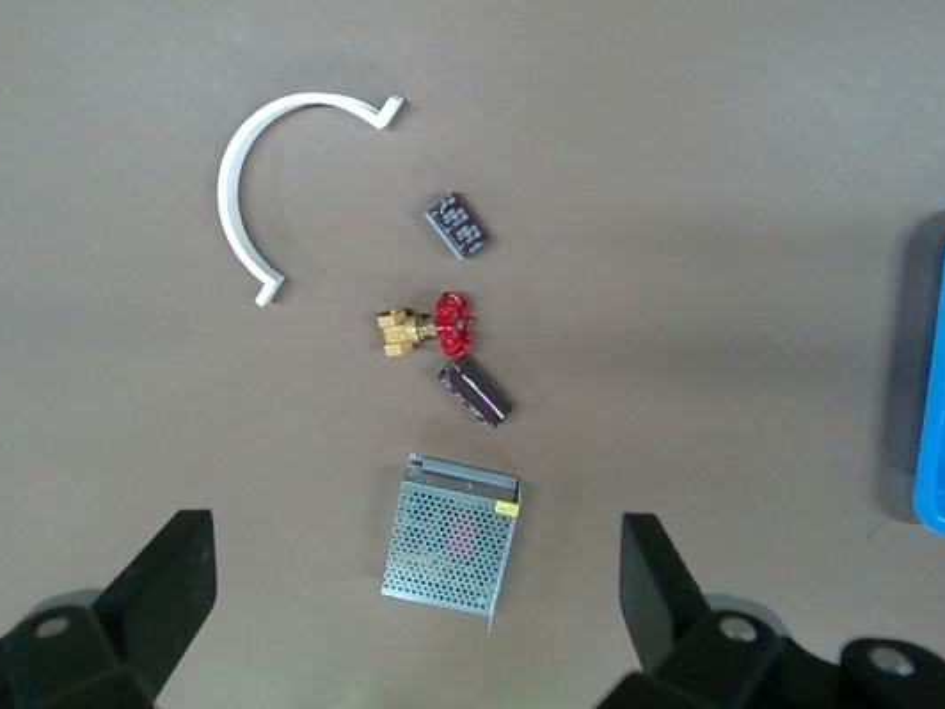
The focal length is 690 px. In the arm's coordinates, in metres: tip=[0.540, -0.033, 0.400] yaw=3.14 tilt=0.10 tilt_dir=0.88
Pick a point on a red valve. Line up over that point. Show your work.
Red valve: at (452, 310)
Going straight down, the gripper lands at: (480, 283)
Gap right in the picture ≈ -0.021 m
Gap up in the picture ≈ -0.015 m
Picture right, in the arm's axes = (cos(yaw), sin(yaw)) = (cos(3.14), sin(3.14)) = (-1.000, 0.002)
Picture up, in the arm's axes = (-sin(yaw), cos(yaw)) = (-0.002, -1.000)
Move = gap right × picture right + gap up × picture up = -0.021 × (-1.000, 0.002) + (-0.015) × (-0.002, -1.000) = (0.021, 0.015) m
New position = tip + move = (0.540, -0.033) + (0.021, 0.015) = (0.561, -0.018) m
Length of the move = √(0.021² + 0.015²) = 0.026 m
Lined up to begin with (within 0.02 m)? 0.026 ≥ 0.02, so no
